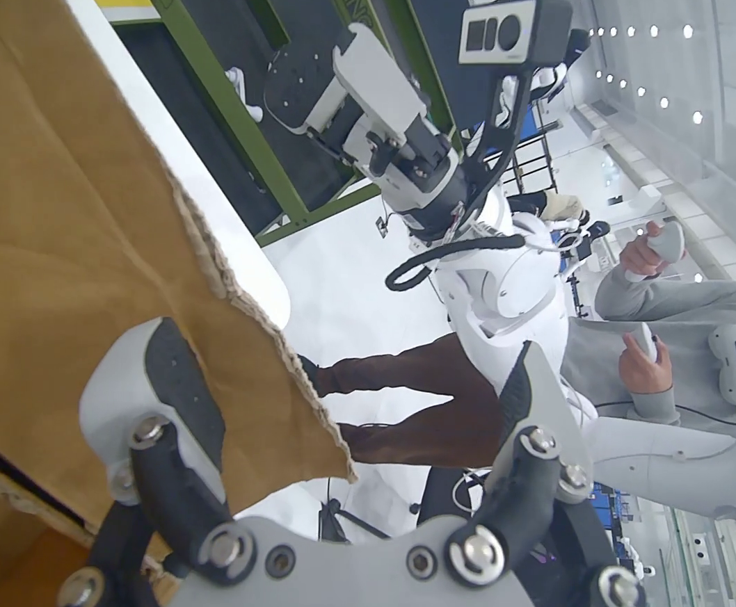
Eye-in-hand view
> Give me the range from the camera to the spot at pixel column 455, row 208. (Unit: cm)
24.5
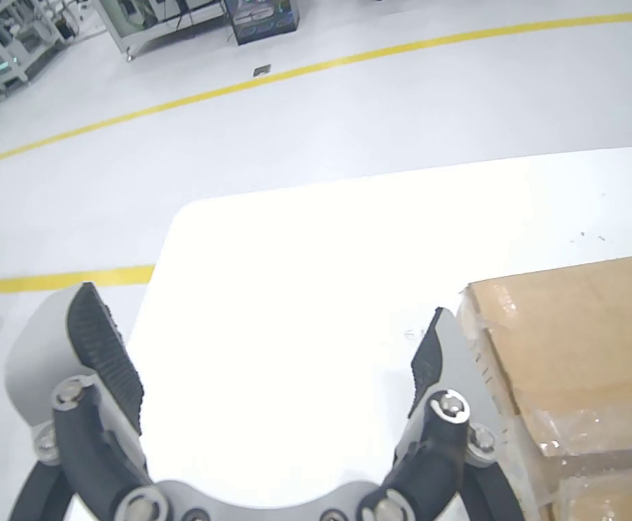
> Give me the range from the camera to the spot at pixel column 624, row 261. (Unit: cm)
23.3
